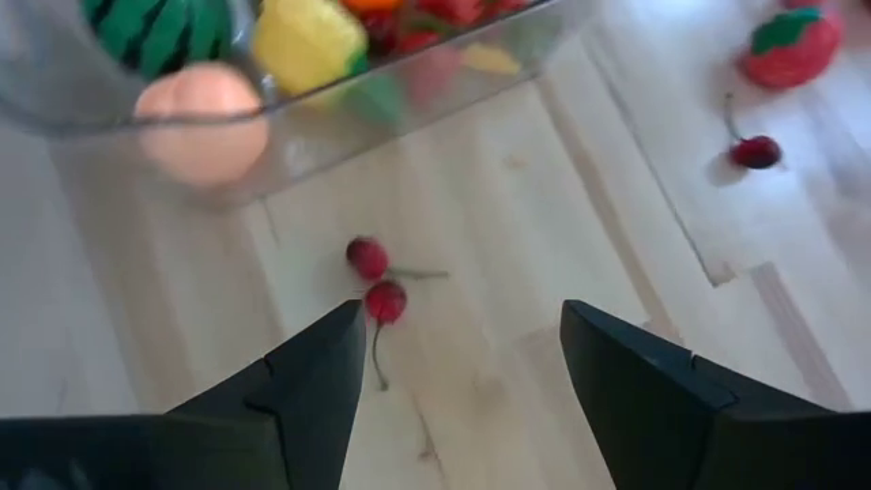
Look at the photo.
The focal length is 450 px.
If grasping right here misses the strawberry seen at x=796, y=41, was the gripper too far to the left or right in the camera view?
Left
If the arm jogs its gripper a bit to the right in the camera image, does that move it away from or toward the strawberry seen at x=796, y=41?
Toward
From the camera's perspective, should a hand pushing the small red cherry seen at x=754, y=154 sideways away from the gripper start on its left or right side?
Left
